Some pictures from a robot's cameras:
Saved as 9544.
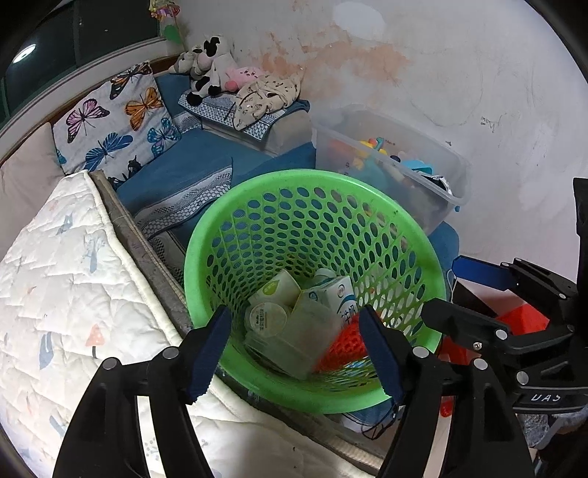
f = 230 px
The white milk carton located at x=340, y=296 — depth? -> 28.5 centimetres
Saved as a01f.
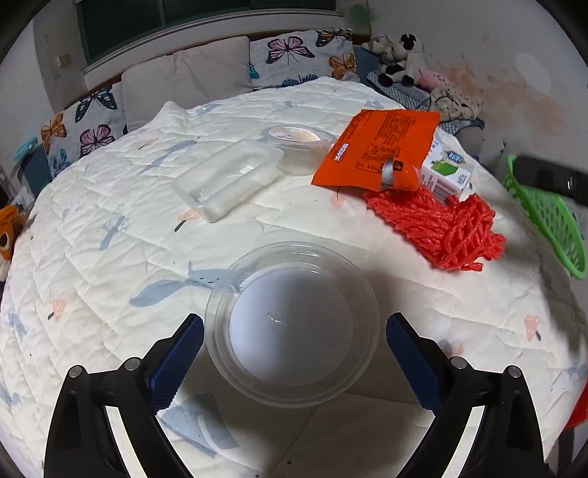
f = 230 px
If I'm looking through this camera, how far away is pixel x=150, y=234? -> 17.6 centimetres
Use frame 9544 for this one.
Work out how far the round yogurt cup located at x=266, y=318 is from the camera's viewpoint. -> 34.9 centimetres
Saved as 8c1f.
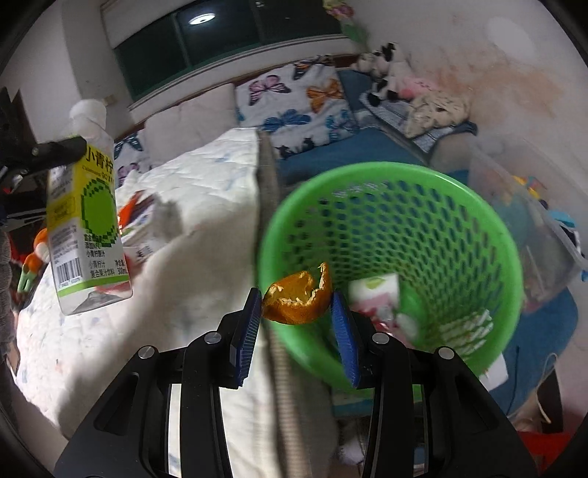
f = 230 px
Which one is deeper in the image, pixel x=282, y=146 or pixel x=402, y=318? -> Pixel x=282, y=146
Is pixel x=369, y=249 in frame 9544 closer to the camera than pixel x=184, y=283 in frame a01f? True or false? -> False
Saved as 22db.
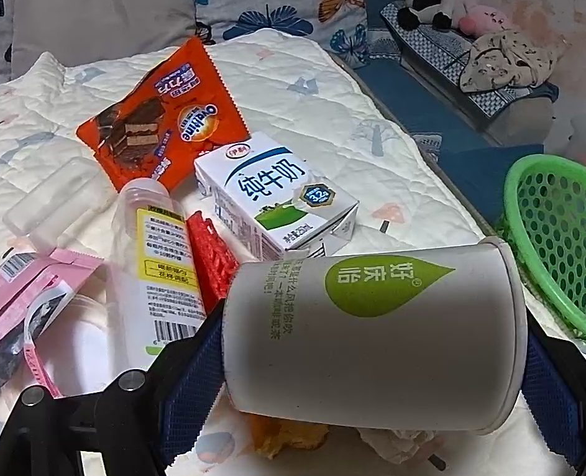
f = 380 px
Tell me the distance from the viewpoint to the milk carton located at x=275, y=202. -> 24.4 centimetres
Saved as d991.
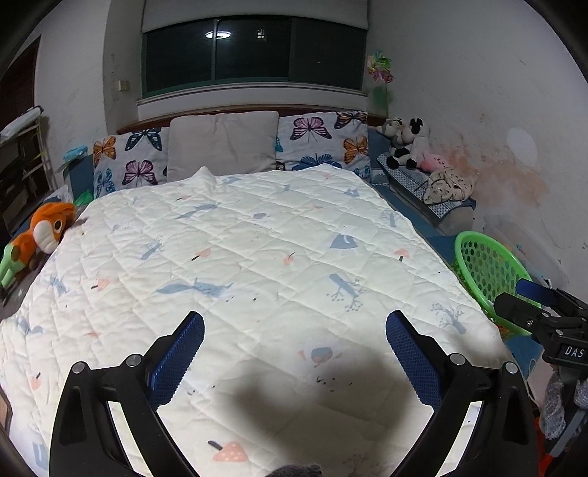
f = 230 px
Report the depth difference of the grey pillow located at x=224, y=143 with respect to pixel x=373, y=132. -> -23.1 centimetres
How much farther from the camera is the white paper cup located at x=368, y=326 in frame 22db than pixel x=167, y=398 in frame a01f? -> 3.3 centimetres
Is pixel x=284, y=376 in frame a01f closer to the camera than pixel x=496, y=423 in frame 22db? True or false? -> False
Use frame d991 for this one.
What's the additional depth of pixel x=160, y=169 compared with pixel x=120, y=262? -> 70.2 centimetres
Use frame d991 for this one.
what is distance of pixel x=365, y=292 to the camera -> 27.1 centimetres
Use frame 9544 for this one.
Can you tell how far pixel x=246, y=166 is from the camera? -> 78.4 centimetres
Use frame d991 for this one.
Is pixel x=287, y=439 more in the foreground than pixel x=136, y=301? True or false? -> True
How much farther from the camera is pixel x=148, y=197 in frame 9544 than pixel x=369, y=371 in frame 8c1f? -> 62.6 centimetres
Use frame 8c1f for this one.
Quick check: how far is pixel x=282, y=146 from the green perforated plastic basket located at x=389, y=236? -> 86.7 centimetres
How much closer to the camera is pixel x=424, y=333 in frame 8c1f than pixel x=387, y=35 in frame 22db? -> 90.9 centimetres
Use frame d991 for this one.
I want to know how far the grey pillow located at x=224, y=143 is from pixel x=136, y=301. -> 97.8 centimetres
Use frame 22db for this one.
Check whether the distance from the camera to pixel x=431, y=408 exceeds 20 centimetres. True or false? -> False
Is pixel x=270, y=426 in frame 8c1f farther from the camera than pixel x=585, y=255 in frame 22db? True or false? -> False
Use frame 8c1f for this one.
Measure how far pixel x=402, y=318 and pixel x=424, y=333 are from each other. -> 5.1 centimetres
